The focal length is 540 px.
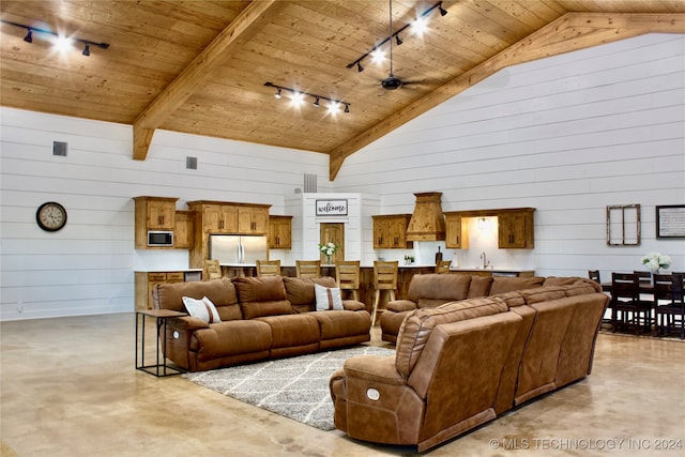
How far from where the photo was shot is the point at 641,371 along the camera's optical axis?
5.35 m

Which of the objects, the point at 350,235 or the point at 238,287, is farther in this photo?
the point at 350,235

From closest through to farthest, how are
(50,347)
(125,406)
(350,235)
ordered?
(125,406) → (50,347) → (350,235)

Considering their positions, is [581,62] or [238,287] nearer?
[238,287]

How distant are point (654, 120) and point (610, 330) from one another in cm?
353

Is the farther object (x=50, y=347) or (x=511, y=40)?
(x=511, y=40)

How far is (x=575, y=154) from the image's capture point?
31.9 feet

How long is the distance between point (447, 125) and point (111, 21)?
685 centimetres

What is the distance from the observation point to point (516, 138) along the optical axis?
10.5m

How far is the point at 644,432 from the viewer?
3.58 metres

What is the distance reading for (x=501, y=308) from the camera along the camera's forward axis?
367 cm

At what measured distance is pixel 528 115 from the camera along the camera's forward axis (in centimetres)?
1034

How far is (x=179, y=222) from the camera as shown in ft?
36.0

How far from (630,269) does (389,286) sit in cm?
419

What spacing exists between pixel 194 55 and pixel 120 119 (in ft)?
8.46

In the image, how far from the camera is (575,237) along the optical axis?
31.7 ft

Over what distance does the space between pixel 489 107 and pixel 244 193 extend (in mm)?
5633

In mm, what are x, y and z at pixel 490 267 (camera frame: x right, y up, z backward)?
(2951, -767, -10711)

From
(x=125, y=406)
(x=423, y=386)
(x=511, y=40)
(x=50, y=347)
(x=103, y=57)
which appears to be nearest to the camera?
(x=423, y=386)

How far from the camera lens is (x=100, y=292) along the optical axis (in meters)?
10.1

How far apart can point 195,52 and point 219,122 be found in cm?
265

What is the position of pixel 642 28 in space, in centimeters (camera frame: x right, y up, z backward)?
(489, 326, -876)

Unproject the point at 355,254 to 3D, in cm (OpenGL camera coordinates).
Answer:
(31, -60, -1249)
